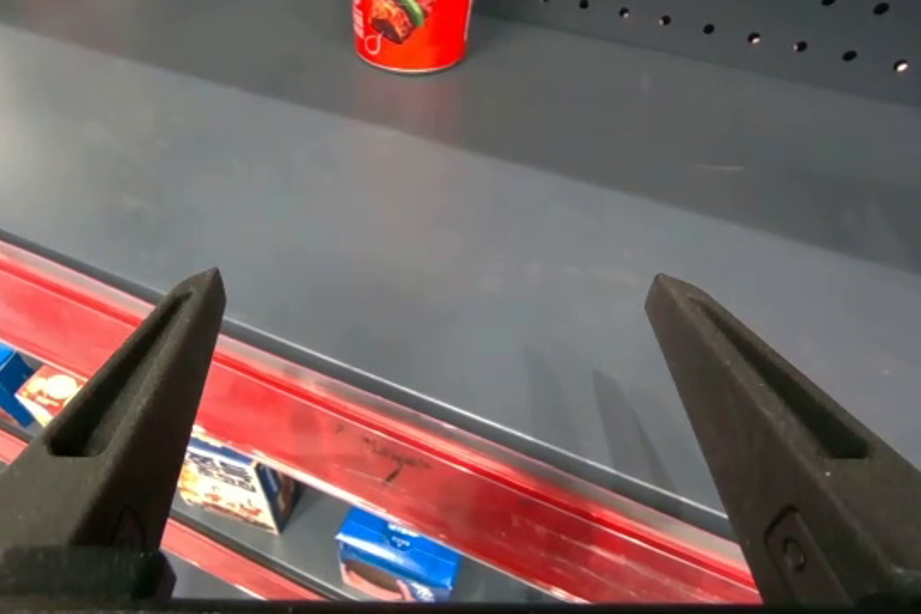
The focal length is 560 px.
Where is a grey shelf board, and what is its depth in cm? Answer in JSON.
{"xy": [442, 219], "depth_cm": 22.2}
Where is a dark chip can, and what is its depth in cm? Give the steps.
Position in the image: (408, 31)
Endpoints: (355, 36), (466, 36)
Apparent span = 466 - 355 = 111 px
Physical span ~ 5.8 cm
Distance from the camera = focal length * physical span / apparent span = 560 * 5.8 / 111 = 29.3 cm
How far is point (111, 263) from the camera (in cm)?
20.5
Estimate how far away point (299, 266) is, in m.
0.207
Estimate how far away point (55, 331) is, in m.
0.216
